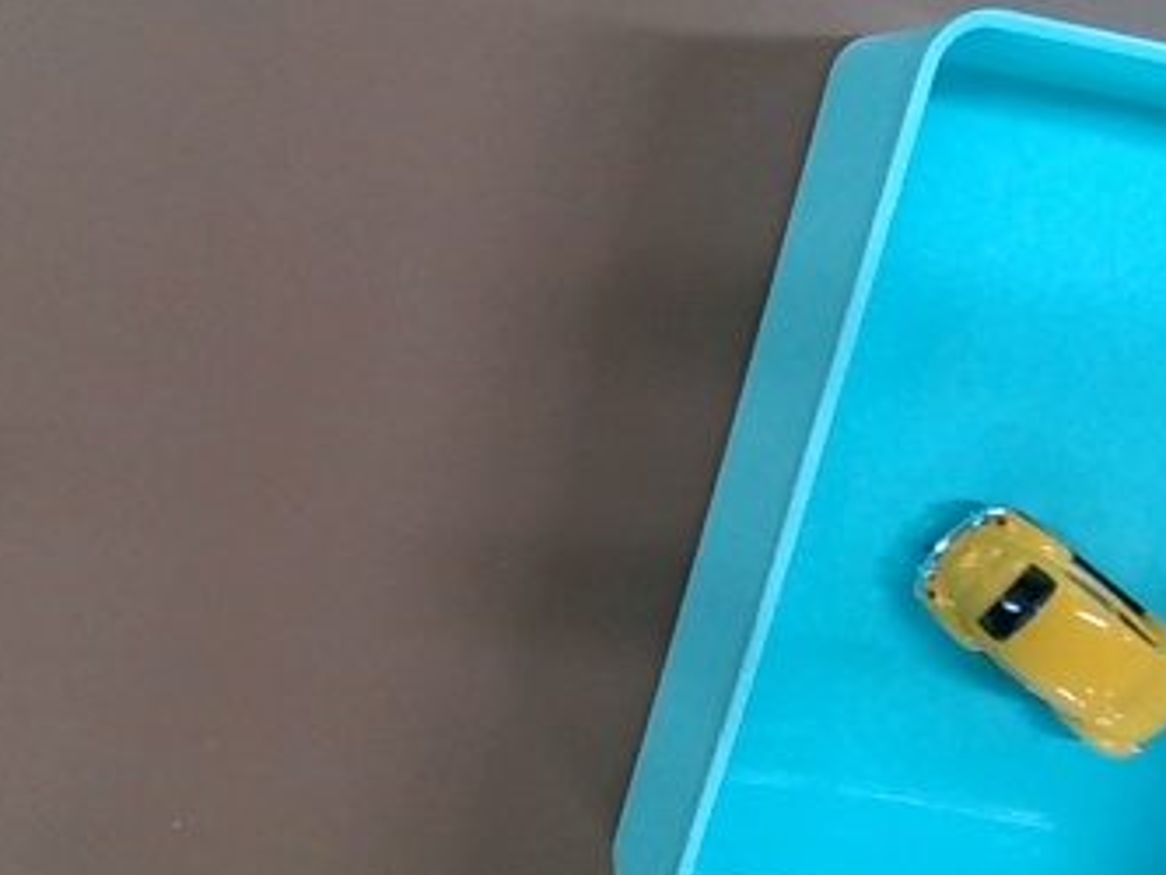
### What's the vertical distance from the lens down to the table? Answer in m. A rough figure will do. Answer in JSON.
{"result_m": 0.42}

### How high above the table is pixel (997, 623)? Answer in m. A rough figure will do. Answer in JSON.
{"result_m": 0.03}

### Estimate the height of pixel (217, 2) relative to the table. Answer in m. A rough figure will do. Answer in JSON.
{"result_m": 0.00}

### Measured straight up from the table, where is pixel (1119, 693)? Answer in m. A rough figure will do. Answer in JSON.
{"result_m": 0.04}

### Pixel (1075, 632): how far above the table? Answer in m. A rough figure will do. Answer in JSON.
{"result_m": 0.03}

